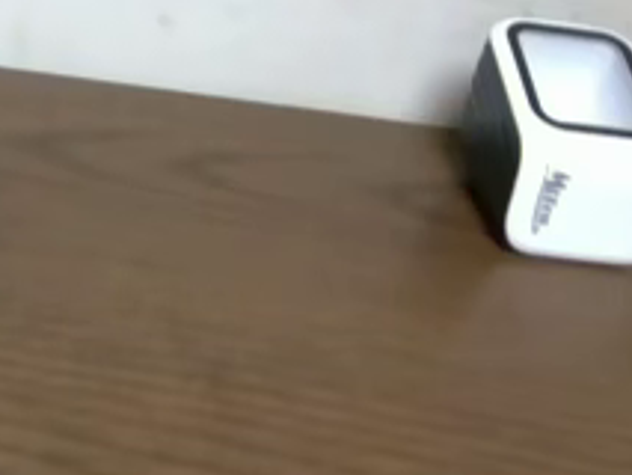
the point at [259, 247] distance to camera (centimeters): 47.1
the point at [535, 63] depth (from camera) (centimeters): 53.9
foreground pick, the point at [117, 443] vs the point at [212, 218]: point at [117, 443]
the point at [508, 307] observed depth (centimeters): 47.7
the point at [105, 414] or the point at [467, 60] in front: point at [105, 414]
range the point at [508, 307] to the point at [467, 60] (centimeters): 20.3
